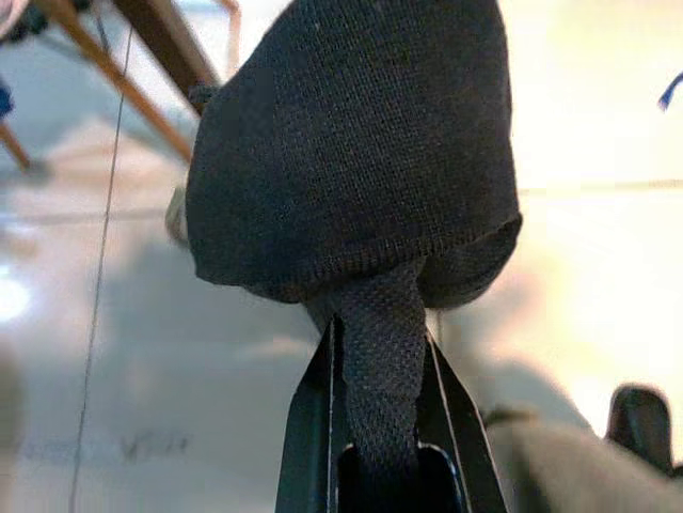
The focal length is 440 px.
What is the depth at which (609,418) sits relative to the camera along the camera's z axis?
0.599m

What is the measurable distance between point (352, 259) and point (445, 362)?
2.7cm

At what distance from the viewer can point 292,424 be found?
75mm

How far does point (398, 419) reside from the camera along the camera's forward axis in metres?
0.067

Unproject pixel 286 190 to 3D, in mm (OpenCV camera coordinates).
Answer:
(-10, -12, 80)

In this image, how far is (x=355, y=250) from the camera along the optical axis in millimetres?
74

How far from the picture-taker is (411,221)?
73 mm

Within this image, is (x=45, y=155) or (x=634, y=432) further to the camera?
(x=45, y=155)

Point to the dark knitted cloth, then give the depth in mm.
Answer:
(352, 151), 73 mm

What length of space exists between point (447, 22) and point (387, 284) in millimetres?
47

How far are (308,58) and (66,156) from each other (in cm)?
95.0

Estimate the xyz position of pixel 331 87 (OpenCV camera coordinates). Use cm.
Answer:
(-0.2, -2.9, 7.4)

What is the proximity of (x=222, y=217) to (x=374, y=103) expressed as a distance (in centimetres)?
4.2

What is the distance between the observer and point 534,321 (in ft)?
2.109

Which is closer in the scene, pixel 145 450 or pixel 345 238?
pixel 345 238

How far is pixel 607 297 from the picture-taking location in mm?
632

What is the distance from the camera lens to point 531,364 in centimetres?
62.0

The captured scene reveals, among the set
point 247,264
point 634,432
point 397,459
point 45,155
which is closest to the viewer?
point 397,459
